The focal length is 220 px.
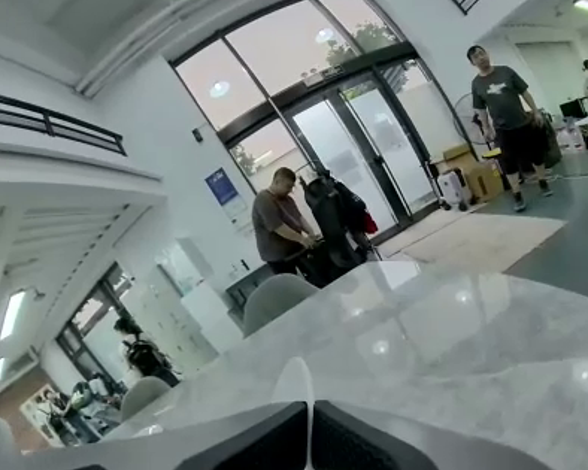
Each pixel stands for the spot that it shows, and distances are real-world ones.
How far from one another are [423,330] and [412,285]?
120 mm

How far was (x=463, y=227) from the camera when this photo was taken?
7.112 feet

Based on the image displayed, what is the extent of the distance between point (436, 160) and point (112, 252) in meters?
5.206

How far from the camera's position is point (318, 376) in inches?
9.69

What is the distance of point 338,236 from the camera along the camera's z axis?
1860 millimetres

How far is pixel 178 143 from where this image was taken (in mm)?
3168

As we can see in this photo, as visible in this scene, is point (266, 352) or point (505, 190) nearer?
point (266, 352)

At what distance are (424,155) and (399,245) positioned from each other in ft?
5.339

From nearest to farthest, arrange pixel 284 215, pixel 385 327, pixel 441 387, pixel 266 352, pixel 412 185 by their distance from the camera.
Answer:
pixel 441 387, pixel 385 327, pixel 266 352, pixel 284 215, pixel 412 185

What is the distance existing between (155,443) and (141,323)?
332.2 cm

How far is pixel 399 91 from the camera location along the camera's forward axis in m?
3.312

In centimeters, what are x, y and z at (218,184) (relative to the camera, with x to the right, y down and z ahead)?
(-104.4, -72.7, 315.5)

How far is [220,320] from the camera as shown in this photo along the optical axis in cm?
268.9

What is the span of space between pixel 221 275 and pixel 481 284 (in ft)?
10.633

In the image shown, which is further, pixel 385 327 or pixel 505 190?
pixel 505 190

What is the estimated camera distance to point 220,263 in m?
3.158

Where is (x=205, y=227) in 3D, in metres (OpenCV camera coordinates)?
(-1.257, -0.134, 3.164)

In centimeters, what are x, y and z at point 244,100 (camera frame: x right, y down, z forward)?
(-77.3, -208.9, 337.2)

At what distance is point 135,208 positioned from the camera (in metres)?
3.119

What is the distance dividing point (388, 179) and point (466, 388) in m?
3.623

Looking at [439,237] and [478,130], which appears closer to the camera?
[439,237]

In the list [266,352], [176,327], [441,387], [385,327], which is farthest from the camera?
[176,327]

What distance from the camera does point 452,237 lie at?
6.880ft
